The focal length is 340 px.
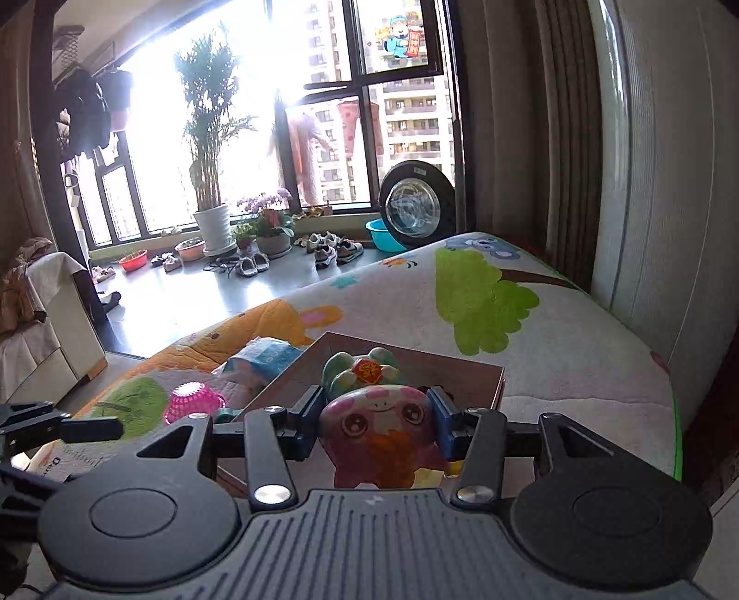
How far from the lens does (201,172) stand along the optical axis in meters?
2.38

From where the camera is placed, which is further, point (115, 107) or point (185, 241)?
point (185, 241)

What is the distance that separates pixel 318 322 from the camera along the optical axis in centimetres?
49.6

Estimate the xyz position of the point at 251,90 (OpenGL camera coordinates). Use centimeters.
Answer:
(-100.8, 180.6, -223.3)

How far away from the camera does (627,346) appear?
0.35 m

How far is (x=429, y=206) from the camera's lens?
165.8 centimetres

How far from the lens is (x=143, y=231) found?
121.47 inches

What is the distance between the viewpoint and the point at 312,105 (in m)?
2.29

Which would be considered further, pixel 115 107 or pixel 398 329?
pixel 115 107

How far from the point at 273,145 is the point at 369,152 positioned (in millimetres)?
813

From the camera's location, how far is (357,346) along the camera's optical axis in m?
0.35

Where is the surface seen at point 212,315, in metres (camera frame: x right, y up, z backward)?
(-0.932, -0.015, -1.814)

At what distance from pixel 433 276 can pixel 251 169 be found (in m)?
2.63

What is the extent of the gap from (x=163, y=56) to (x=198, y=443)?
3.55 metres

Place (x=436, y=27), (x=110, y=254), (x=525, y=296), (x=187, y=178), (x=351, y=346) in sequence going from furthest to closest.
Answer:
(x=110, y=254) → (x=187, y=178) → (x=436, y=27) → (x=525, y=296) → (x=351, y=346)

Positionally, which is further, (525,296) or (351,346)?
(525,296)

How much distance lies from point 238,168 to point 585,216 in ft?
9.14

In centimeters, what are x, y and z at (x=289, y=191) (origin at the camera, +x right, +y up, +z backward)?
(-70.8, 99.9, -263.7)

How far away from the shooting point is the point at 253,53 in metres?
2.05

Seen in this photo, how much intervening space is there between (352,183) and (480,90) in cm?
208.1

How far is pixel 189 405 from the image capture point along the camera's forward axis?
1.105 feet

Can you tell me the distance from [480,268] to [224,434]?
509mm

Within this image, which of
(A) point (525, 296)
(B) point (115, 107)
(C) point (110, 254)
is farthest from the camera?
(C) point (110, 254)
